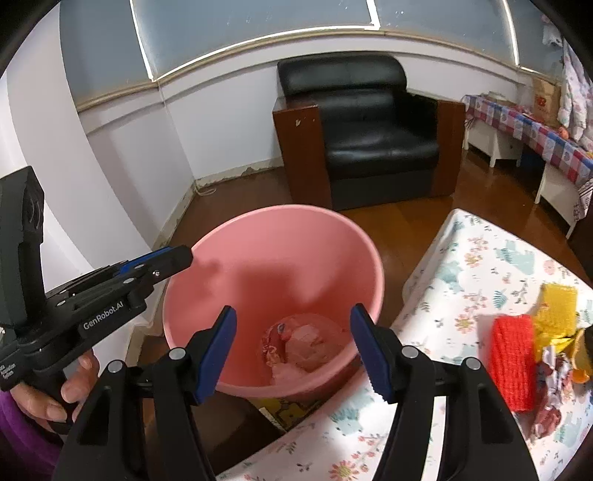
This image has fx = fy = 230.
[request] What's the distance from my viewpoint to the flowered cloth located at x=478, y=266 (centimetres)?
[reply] 19.9 centimetres
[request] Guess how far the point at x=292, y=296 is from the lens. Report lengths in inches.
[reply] 14.5 inches
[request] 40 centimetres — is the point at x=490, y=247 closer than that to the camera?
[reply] yep
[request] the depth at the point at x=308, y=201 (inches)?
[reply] 41.4 inches
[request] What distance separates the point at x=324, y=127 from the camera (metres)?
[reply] 1.078 metres
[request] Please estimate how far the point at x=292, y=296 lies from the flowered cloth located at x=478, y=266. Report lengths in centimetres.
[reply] 27.9 centimetres
